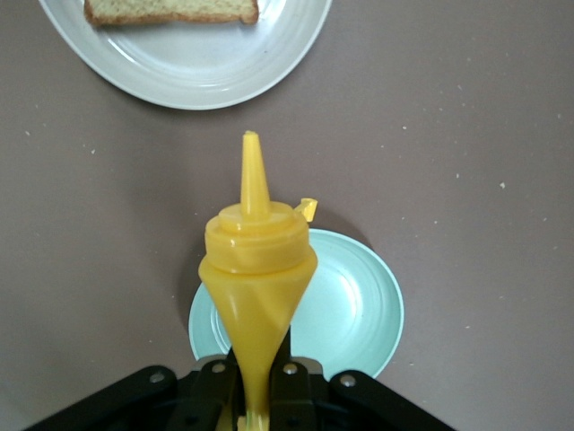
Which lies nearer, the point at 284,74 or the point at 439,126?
the point at 284,74

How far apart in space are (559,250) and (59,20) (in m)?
0.471

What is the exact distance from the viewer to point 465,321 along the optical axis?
366 millimetres

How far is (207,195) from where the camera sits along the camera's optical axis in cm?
29.7

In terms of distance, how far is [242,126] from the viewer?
281mm

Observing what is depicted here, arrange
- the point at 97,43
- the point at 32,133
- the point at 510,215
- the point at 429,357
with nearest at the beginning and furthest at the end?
1. the point at 97,43
2. the point at 32,133
3. the point at 510,215
4. the point at 429,357

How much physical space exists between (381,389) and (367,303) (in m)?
0.240

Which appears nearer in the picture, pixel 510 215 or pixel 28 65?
pixel 28 65

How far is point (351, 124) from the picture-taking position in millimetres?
288

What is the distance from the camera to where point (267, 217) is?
0.124 m

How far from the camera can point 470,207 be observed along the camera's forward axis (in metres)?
0.323

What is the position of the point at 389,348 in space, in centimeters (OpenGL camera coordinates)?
(9.7, -12.8, -33.5)

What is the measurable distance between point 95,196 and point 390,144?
253mm

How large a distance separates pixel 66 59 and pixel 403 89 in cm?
26.0

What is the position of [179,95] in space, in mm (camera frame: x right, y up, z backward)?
(-80, 88, -252)

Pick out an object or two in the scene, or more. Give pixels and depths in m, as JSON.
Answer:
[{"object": "yellow squeeze bottle", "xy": [256, 270], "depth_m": 0.117}, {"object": "pale green plate", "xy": [359, 306], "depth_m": 0.340}, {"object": "beige plate", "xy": [198, 75], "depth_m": 0.260}]

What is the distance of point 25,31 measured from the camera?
0.808ft

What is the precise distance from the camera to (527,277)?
355 millimetres
